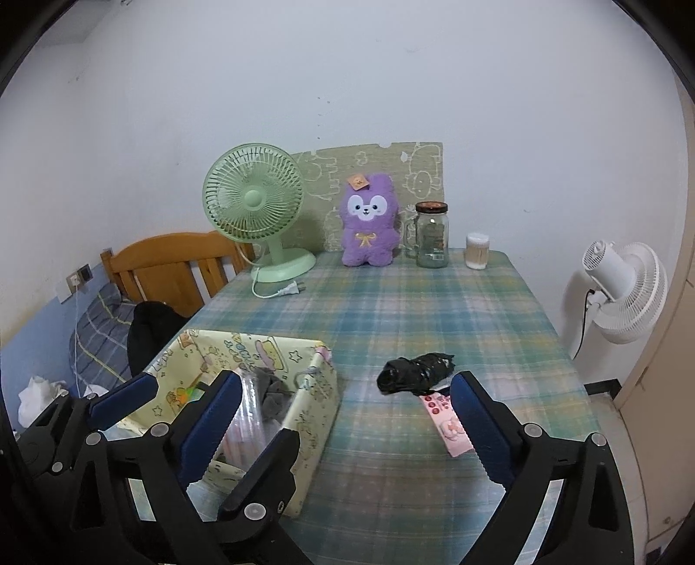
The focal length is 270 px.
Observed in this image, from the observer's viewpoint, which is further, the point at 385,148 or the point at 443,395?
the point at 385,148

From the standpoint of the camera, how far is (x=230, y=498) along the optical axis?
0.06 metres

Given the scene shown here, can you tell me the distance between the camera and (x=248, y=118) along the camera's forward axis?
1.870 ft

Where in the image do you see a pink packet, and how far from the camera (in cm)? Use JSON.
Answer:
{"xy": [450, 426], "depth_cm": 24.7}

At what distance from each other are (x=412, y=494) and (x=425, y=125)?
68.8 centimetres

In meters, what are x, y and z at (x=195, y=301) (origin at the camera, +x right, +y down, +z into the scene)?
(-0.590, 0.008, 0.938)

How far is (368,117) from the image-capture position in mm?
534

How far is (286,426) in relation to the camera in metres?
0.18

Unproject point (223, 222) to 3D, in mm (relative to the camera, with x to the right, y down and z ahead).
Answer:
(-257, -161, 504)

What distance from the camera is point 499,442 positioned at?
0.07 metres

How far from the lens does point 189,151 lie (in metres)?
0.64

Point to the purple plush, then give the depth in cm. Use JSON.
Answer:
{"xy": [369, 222], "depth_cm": 57.9}

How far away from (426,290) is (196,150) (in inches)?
30.13

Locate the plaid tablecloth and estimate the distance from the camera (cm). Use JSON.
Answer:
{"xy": [413, 304], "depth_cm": 46.7}

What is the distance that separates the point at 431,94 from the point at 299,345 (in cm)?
61.8

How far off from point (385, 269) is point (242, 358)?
1.309 feet

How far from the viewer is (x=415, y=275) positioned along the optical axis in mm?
562

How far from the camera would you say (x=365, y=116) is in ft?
1.75

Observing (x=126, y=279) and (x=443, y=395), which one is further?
(x=126, y=279)

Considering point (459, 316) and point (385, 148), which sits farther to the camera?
point (385, 148)
